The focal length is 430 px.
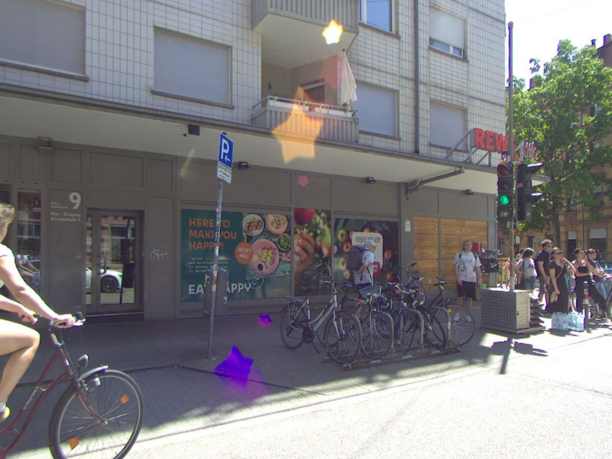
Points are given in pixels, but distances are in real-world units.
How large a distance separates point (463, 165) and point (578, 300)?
4004 mm

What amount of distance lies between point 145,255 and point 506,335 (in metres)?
7.36

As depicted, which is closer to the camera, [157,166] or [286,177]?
[157,166]

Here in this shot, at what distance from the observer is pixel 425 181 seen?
490 inches

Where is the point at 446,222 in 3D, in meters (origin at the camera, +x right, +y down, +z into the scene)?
(4.43, -0.20, 13.98)

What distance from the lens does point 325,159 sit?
33.6ft

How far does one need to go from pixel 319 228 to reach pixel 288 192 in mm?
1253

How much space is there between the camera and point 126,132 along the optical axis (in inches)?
312

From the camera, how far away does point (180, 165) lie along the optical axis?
30.3ft

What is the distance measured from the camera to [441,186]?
45.5 ft

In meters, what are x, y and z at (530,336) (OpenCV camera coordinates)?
(4.04, 1.87, 7.98)

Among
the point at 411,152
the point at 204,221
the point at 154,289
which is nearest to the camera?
the point at 154,289

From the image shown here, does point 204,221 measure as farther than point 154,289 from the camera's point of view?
Yes

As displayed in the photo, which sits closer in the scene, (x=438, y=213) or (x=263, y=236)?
(x=263, y=236)

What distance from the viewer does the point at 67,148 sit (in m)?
8.07

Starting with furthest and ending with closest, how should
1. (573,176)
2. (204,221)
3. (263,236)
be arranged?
1. (573,176)
2. (263,236)
3. (204,221)

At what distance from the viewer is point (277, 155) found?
9722 mm

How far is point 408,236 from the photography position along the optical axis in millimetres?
12866

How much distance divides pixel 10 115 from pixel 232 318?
5252 millimetres

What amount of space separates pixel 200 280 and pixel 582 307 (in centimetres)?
864

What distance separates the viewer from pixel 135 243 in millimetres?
10872

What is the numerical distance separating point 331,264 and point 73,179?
633 centimetres

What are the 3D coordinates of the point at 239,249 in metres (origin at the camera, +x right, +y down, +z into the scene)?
(-1.55, 0.45, 9.89)
